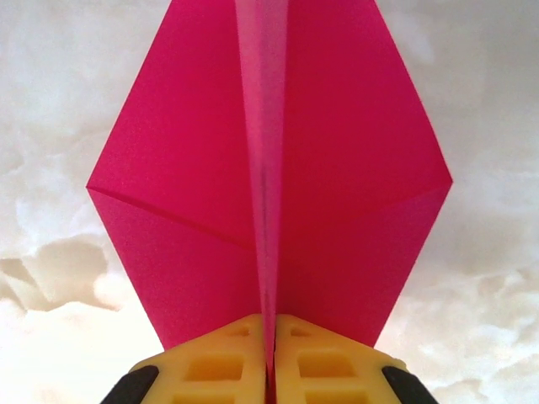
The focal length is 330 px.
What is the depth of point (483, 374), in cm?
12.0
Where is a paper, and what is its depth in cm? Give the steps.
Position in the image: (238, 187)
Endpoints: (123, 106), (421, 245)
Span in pixels = √((421 - 123)² + (245 - 106)²) = 329 px
Physical span ≈ 9.1 cm
Distance = focal length · physical span / span in pixels = 330 · 9.1 / 329 = 9.1 cm
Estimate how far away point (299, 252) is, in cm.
9.0
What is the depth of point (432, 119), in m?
0.11
